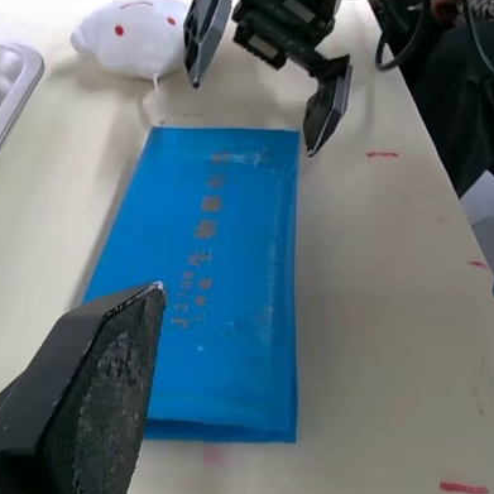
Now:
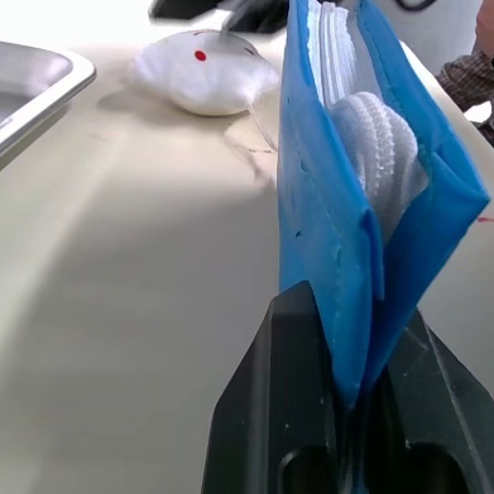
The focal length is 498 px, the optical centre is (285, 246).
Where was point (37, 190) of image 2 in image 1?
[17, 186]
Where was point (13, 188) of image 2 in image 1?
out of view
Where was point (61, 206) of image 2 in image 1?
[37, 198]
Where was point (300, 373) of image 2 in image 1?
on the gripper
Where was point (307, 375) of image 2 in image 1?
on the gripper
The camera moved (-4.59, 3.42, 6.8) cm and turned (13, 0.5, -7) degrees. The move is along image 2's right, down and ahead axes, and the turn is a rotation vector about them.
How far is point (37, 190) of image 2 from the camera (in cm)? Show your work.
Same point in image 1: (17, 186)
Lens distortion: small
Without the rotation = (17, 186) rotated by (-13, -0.5, 7) degrees = (16, 267)
Disparity in y = 267 − 190 = 77 px
Pixels from centre = 267 − 246 = 21 px
Depth = (focal length × move down − pixels from centre × move ahead) / disparity = (498 × 3.42 − 21 × 6.8) / 77 = (1703.16 − 142.8) / 77 = 1560.36 / 77 = 20.3 cm
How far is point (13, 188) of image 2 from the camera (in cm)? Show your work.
Same point in image 1: out of view, so can't triangulate
Estimated depth ≈ 20.6 cm
